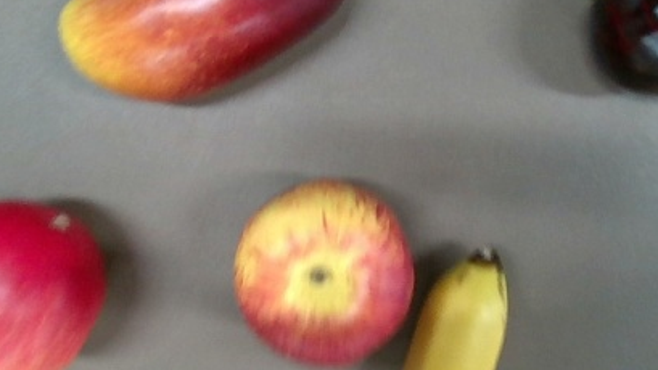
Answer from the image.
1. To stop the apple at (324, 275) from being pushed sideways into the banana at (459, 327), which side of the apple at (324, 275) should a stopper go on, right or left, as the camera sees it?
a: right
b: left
a
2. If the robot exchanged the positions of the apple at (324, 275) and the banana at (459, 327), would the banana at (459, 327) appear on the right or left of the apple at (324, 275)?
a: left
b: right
a
